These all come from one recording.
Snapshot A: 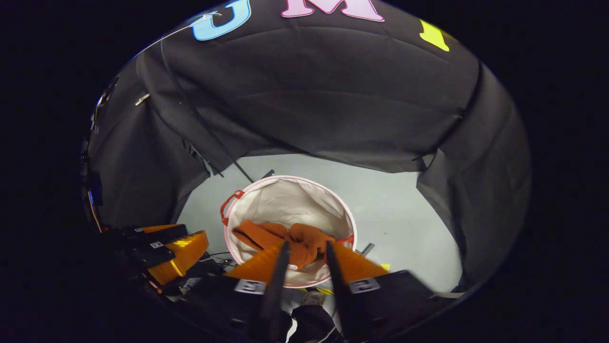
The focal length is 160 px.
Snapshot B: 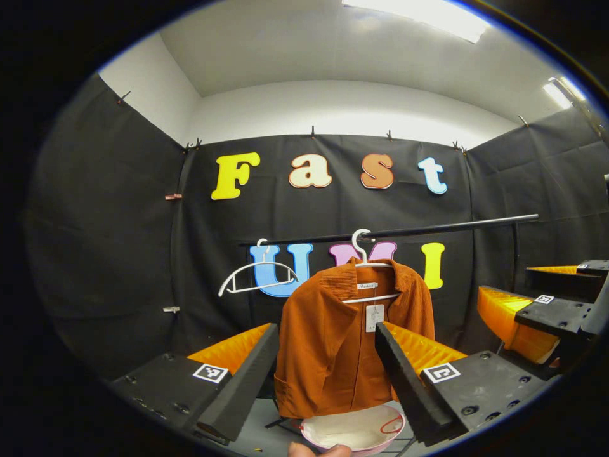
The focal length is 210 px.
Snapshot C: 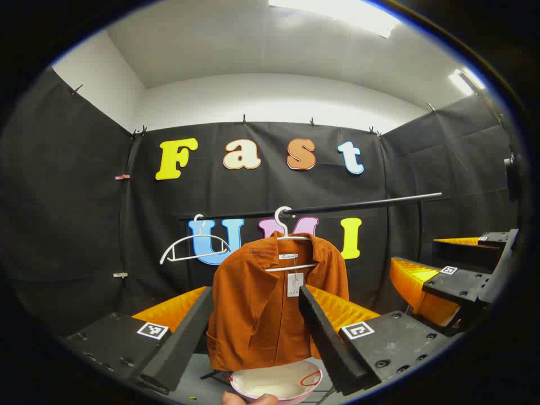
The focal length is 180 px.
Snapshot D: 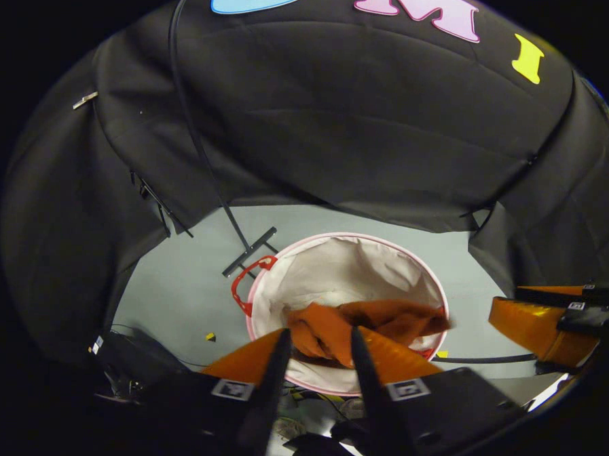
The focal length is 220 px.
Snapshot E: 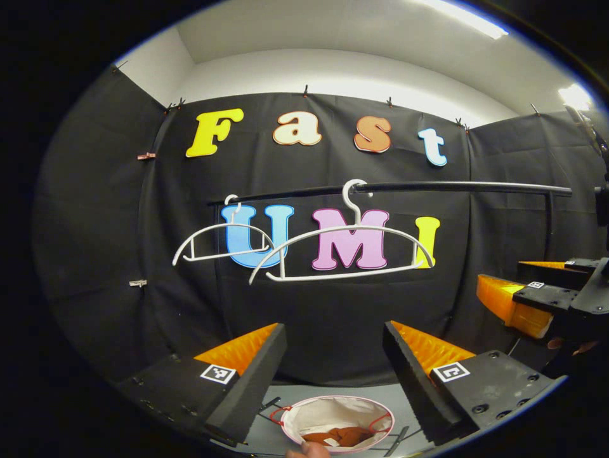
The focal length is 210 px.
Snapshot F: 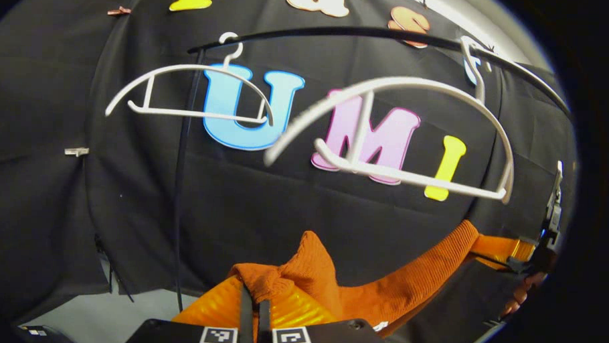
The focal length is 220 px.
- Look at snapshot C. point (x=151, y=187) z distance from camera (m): 0.993
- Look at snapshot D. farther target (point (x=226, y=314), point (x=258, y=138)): point (x=226, y=314)
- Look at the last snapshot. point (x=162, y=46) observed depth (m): 0.531
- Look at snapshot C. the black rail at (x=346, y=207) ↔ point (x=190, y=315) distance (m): 0.412
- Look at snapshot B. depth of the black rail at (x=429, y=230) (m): 0.373
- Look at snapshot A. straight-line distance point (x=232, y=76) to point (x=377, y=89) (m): 0.620
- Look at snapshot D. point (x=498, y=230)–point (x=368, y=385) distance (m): 0.993
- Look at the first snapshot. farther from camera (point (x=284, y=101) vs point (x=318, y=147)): point (x=318, y=147)
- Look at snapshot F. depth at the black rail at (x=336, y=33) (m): 0.227
